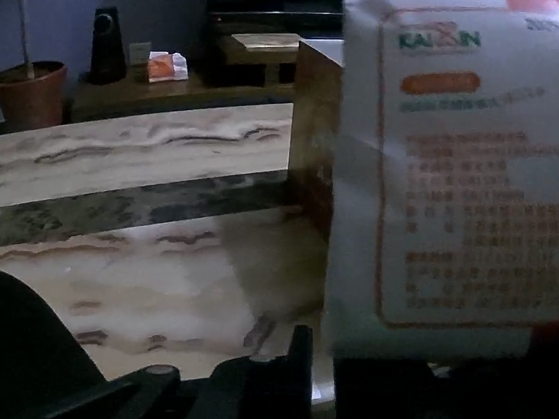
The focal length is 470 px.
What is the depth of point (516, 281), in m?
0.086
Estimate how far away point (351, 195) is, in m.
0.096
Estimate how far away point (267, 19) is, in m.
1.515
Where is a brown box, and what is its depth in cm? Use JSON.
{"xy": [318, 66], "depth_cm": 53.5}
